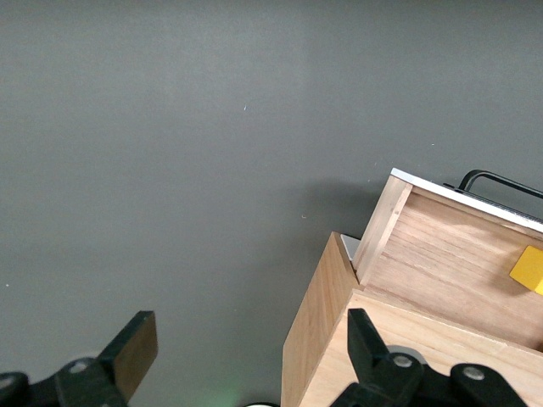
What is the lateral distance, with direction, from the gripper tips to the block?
33.3 centimetres right
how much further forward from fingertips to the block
24.9 centimetres
